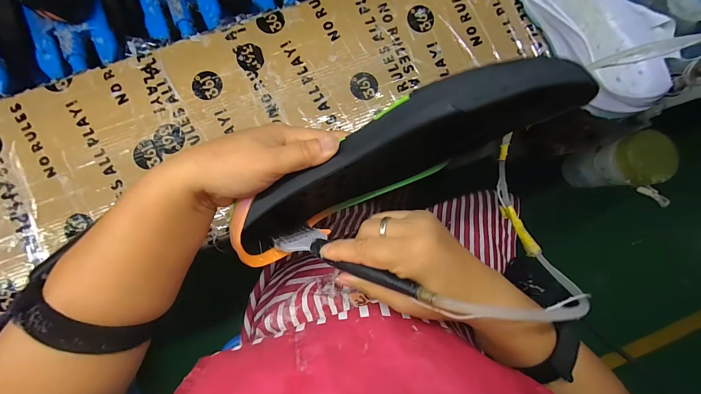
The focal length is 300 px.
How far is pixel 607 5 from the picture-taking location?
0.349 meters

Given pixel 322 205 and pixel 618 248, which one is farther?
pixel 618 248

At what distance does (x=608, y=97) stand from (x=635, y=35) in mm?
97

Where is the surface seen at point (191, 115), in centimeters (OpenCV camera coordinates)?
(-18.6, -9.5, 34.6)

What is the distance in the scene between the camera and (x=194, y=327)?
0.401 meters

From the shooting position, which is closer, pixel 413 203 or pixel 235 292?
pixel 235 292

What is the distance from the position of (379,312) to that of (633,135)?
46.4cm

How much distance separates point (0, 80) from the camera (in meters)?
0.383

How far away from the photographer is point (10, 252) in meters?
0.331

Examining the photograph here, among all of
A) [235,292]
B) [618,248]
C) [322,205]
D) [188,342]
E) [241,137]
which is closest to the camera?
[241,137]

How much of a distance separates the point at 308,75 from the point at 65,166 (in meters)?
0.295

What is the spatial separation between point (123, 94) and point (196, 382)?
32.6cm

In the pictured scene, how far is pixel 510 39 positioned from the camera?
371mm

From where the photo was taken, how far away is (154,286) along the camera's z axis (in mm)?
214

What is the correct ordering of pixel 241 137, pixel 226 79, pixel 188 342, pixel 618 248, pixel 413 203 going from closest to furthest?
pixel 241 137 < pixel 226 79 < pixel 188 342 < pixel 413 203 < pixel 618 248

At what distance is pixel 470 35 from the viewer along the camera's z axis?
1.208 ft

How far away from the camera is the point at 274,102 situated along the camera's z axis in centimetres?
35.0

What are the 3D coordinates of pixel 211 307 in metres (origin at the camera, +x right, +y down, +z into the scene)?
(-0.197, 0.157, 0.421)

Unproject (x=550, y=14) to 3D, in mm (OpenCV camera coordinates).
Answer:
(233, -212, 345)

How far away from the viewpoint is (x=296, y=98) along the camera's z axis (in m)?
0.352

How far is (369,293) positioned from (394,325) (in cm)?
3.0

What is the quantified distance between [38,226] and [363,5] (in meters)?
0.453

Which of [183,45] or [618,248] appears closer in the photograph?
[183,45]
